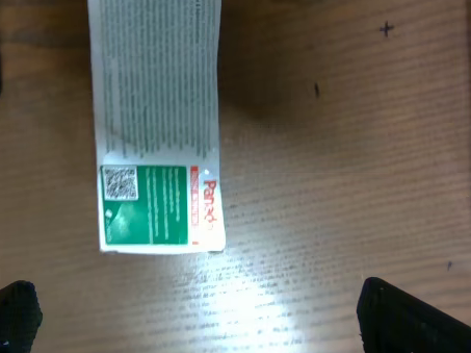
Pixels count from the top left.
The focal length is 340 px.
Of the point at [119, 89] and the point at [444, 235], the point at [444, 235] is lower.
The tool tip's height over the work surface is 71 millimeters.
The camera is 157 millimeters above the work surface.
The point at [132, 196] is 29 millimeters above the work surface.
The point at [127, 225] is 29 millimeters above the work surface.
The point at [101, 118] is 29 millimeters above the work surface.
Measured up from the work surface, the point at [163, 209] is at 30 millimeters.
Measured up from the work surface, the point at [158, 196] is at 30 millimeters.
